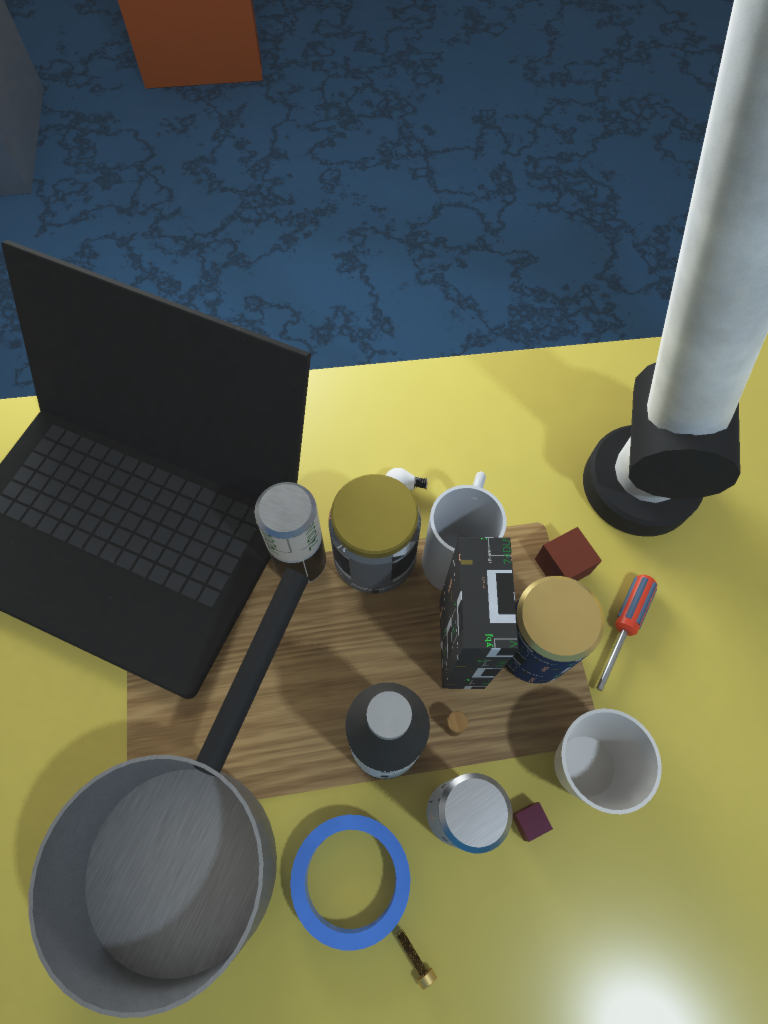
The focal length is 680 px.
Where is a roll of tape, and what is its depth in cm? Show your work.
Position in the image: (305, 903)
Edges: (291, 883), (409, 883)
Apparent size = 409 − 291 = 118 px
Physical size ≈ 9.8 cm
Distance = focal length × physical size / apparent size = 680 × 9.8 / 118 = 56.5 cm
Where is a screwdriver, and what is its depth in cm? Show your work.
Position in the image: (630, 617)
Edges: (598, 690), (649, 576)
Apparent size = √((649 − 598)² + (690 − 576)²) = 125 px
Physical size ≈ 12.6 cm
Distance = focal length × physical size / apparent size = 680 × 12.6 / 125 = 68.5 cm
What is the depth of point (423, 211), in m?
1.799
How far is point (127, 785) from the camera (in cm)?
58.6
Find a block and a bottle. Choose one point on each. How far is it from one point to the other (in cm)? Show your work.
Block: at (531, 821), depth ≈ 58.3 cm
Bottle: at (387, 729), depth ≈ 44.6 cm
Gap across the image ≈ 17.5 cm
Depth gap = 58.3 − 44.6 = 13.7 cm
Distance = √(gap across the image² + depth gap²) = √(17.5² + 13.7²) = 22.2 cm
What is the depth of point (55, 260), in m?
0.617
